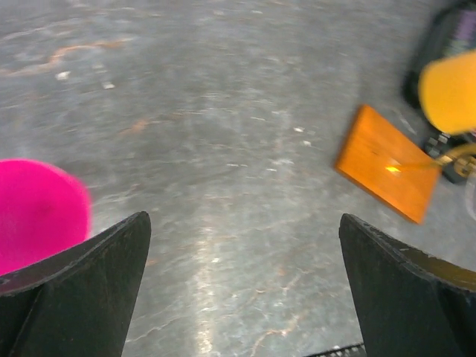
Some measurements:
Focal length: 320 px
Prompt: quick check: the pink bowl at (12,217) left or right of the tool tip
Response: left

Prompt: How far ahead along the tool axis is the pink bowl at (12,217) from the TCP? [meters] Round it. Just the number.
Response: 0.04

